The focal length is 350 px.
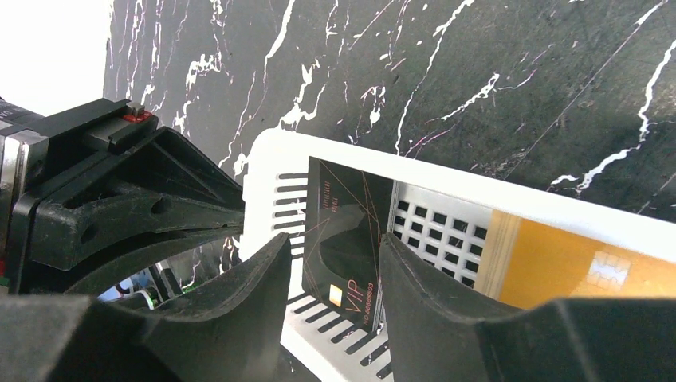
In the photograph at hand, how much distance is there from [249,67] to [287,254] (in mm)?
161

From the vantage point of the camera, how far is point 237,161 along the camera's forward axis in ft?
0.874

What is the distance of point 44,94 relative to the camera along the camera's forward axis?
0.468 metres

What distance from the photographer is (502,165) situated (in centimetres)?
13.5

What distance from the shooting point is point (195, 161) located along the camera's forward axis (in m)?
0.198

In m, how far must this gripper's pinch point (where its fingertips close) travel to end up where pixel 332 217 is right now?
0.034

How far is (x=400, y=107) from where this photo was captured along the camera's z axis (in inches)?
6.46

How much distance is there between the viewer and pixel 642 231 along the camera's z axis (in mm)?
76

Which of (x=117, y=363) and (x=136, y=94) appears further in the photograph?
(x=136, y=94)

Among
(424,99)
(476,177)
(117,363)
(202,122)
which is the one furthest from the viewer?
(202,122)

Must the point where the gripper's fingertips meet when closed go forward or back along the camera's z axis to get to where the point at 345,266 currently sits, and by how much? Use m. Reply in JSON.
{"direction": "forward", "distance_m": 0.032}

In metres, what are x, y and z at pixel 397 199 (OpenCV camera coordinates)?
(0.027, 0.002, 0.160)

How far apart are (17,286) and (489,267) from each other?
165 mm

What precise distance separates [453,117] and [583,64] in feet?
0.155

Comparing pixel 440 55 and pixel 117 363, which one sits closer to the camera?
pixel 117 363

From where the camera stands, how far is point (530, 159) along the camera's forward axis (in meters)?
0.128

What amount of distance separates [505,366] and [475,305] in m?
0.027

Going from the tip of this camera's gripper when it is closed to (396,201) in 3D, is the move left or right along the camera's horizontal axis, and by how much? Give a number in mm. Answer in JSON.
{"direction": "right", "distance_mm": 29}

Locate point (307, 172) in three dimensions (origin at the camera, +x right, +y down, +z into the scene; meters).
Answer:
(-0.017, -0.012, 0.193)

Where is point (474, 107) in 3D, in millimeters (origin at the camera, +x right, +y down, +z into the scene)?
(55, -35, 140)

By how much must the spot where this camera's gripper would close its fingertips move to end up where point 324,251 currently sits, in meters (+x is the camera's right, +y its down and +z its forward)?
(-0.006, 0.012, 0.042)

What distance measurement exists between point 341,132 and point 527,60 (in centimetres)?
9.5

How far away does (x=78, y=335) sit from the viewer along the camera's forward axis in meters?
0.034

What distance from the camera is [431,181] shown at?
0.350 ft

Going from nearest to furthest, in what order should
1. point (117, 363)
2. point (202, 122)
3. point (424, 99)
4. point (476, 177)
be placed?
point (117, 363), point (476, 177), point (424, 99), point (202, 122)

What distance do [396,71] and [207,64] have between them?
18.7 cm

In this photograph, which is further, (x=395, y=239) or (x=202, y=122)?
(x=202, y=122)
